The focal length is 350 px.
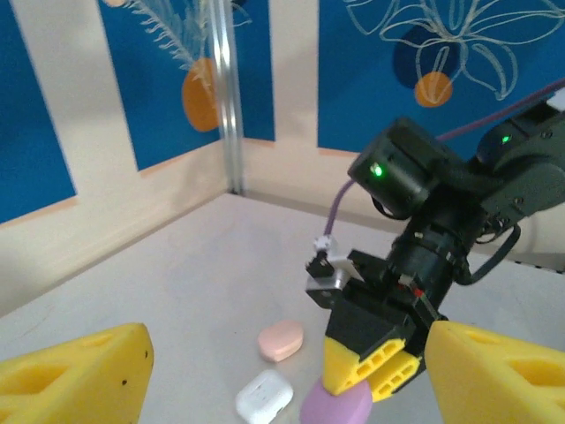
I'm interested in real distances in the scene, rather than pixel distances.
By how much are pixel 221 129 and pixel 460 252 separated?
696 millimetres

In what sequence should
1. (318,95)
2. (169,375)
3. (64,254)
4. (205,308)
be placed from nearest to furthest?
1. (169,375)
2. (205,308)
3. (64,254)
4. (318,95)

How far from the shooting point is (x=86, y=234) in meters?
0.618

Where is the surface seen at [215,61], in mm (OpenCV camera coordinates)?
(-154, -345, 794)

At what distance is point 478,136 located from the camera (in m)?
0.603

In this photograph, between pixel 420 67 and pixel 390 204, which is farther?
pixel 420 67

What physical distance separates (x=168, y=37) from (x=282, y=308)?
0.564 m

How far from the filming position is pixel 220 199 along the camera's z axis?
860 millimetres

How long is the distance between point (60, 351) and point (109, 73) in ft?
2.089

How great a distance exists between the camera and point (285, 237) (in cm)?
68.3

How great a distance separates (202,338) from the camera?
458 millimetres

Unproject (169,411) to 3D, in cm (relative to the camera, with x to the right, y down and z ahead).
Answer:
(-12.2, 21.4, 37.0)

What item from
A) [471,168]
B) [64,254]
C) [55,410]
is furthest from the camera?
[64,254]

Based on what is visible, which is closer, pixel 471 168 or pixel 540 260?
pixel 471 168

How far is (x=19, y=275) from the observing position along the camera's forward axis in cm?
53.7

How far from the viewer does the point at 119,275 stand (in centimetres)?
59.2

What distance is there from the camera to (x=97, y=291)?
21.77 inches

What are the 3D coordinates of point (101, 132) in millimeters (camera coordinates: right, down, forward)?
(-319, -138, 605)

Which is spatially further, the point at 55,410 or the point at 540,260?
the point at 540,260

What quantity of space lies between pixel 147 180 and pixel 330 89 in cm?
41.9

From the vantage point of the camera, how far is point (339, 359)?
24.8 cm

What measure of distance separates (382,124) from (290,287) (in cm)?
37.2

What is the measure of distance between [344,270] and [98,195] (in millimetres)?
495
